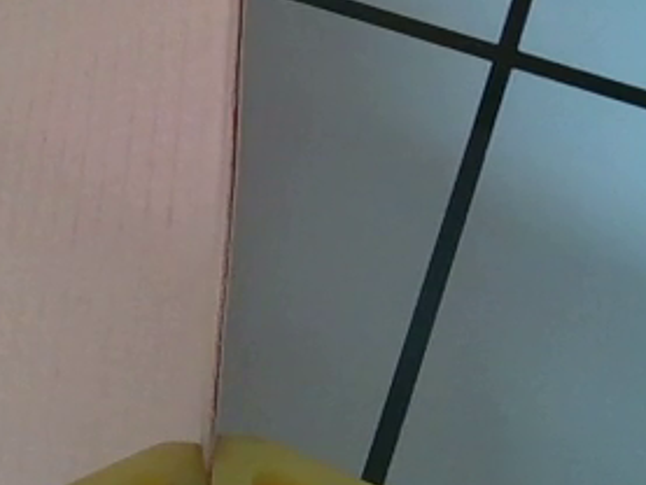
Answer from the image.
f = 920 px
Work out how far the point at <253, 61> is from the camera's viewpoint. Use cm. 18.1 centimeters, roughly.
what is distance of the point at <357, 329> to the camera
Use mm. Maybe 169 millimeters.
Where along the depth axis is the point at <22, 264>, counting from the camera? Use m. That's 0.144 meters.
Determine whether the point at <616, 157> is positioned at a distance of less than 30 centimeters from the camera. Yep.
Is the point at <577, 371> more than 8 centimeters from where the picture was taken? Yep.
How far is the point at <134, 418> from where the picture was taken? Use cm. Its depth is about 13.6 centimeters.
